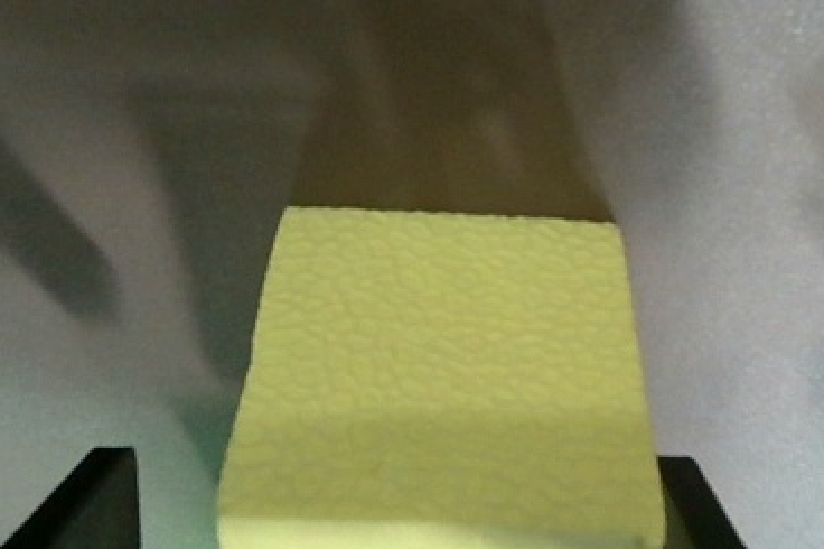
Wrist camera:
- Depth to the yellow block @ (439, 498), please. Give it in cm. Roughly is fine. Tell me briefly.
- Looks like 11 centimetres.
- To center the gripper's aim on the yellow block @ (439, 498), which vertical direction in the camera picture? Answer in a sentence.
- The answer is up.
